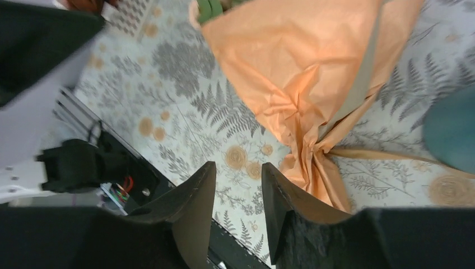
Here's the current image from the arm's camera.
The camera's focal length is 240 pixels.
Q: is the crinkled peach paper seen at (x=307, y=52) down or up from the flower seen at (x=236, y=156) in the frame
A: Up
Q: Is the flower narrow enough for the robot's fingers, which open to 9 cm? Write 1 for yes and 0 for no.
A: 1
